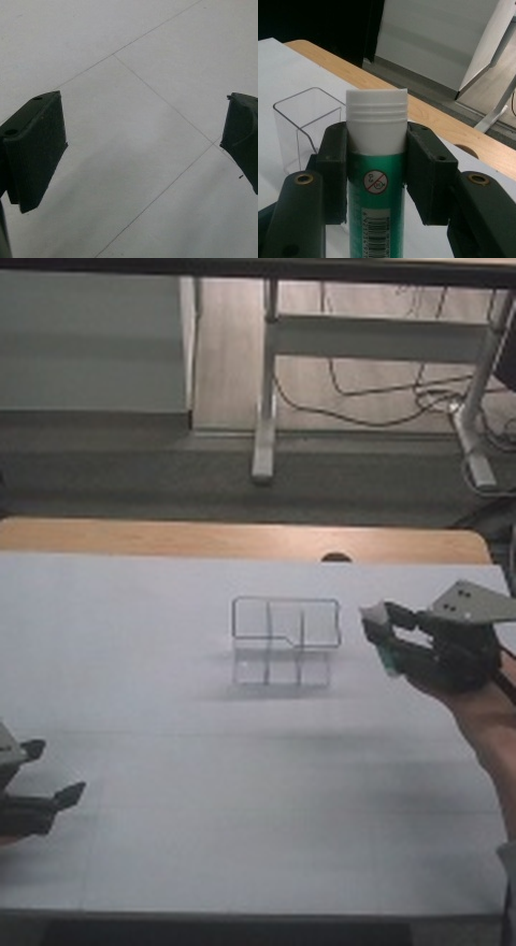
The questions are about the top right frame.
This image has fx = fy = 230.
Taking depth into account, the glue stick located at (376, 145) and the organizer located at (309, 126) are 15.4 cm apart.
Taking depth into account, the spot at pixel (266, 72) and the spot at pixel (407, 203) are 37.7 cm apart.
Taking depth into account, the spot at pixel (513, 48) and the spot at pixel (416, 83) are 176.3 cm apart.
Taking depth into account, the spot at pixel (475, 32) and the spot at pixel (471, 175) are 164.5 cm apart.
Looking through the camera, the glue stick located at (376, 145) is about 8.9 cm away.
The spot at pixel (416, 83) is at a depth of 190.2 cm.
